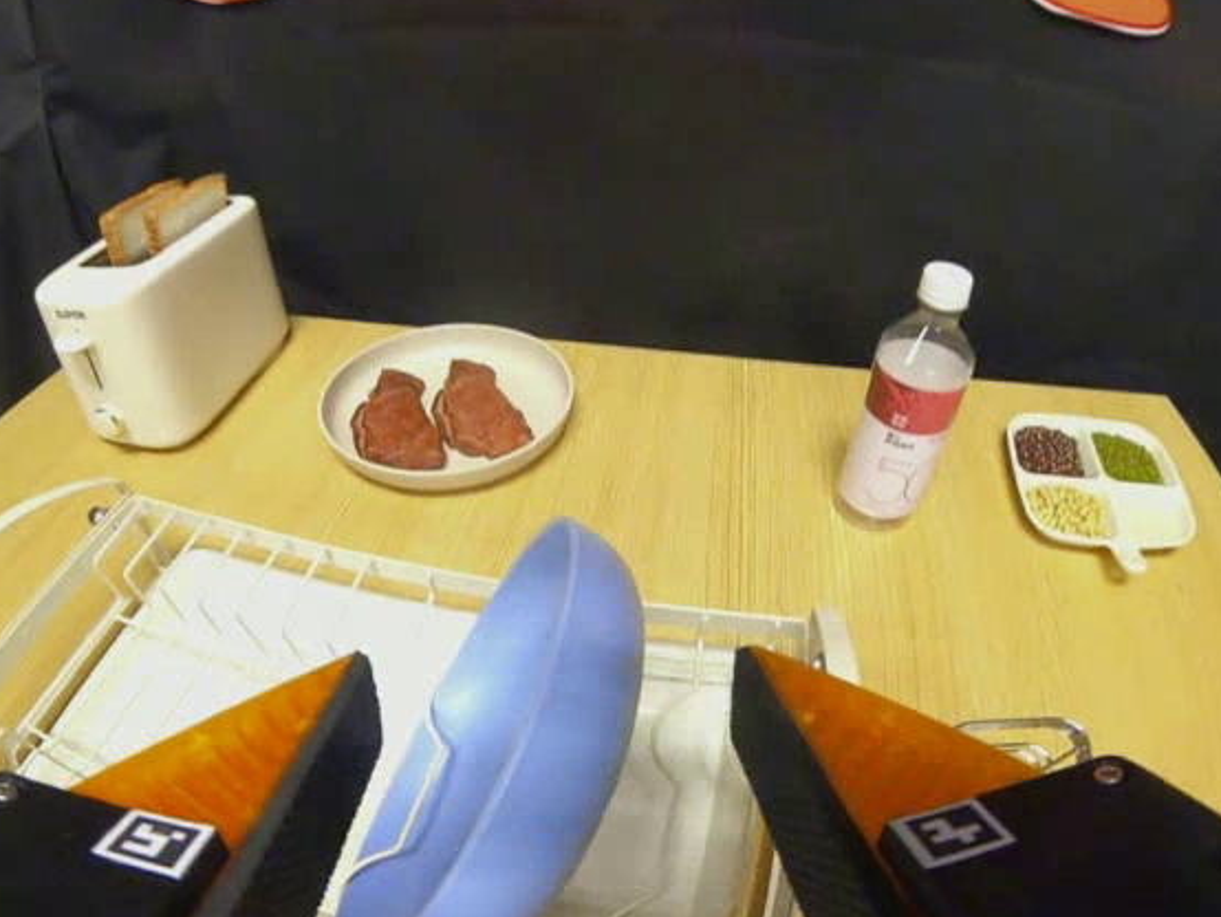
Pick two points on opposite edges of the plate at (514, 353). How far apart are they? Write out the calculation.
Physical size ~ 20.3 cm
Edges: (320, 407), (571, 407)
Apparent size = 571 - 320 = 251 px
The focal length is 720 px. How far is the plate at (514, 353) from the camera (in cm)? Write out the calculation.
Distance = focal length * physical size / apparent size = 720 * 20.3 / 251 = 58.2 cm
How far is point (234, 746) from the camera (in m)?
0.098
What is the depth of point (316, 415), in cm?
57.5
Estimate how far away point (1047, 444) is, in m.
0.473
